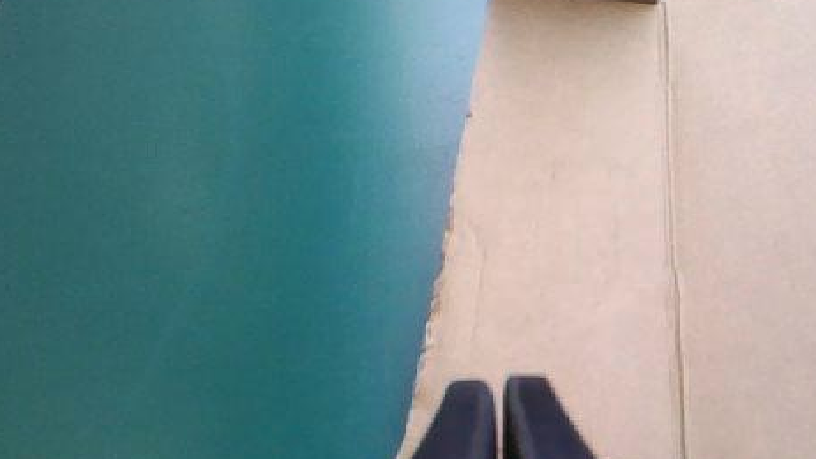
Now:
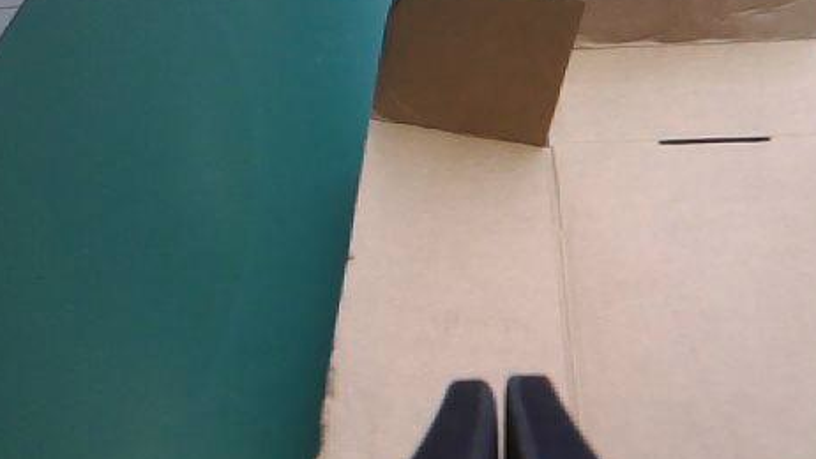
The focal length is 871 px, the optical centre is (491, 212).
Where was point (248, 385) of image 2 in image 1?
[219, 316]
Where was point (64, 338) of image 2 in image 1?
[37, 274]
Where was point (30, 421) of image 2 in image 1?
[1, 346]
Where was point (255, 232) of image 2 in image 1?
[229, 184]
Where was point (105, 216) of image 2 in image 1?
[81, 169]
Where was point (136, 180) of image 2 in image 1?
[114, 139]
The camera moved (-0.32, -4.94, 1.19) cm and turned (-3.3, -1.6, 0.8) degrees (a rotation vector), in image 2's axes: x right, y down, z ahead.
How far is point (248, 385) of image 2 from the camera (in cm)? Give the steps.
Same point in image 1: (219, 316)
Lens distortion: small
With the camera's turn undone = (219, 316) rotated by (3.3, 1.6, -0.8) degrees = (248, 268)
Parallax in y = 268 - 385 = -117 px
Pixels from centre = 268 - 212 = 56 px
Depth = (focal length × move down - pixels from centre × move ahead) / parallax = (871 × (-4.94) - 56 × 1.19) / (-117) = (-4302.74 - 66.64) / (-117) = -4369.38 / (-117) = 37.3 cm
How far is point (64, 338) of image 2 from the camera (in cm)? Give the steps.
Same point in image 1: (37, 274)
Lens distortion: small
With the camera's turn undone = (37, 274) rotated by (3.3, 1.6, -0.8) degrees = (69, 229)
Parallax in y = 229 - 338 = -109 px
Pixels from centre = 229 - 212 = 17 px
Depth = (focal length × move down - pixels from centre × move ahead) / parallax = (871 × (-4.94) - 17 × 1.19) / (-109) = (-4302.74 - 20.23) / (-109) = -4322.97 / (-109) = 39.7 cm
